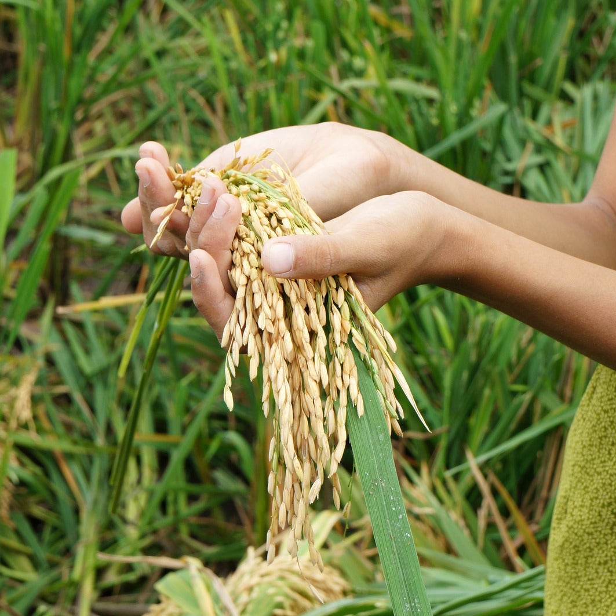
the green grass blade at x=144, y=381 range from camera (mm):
603
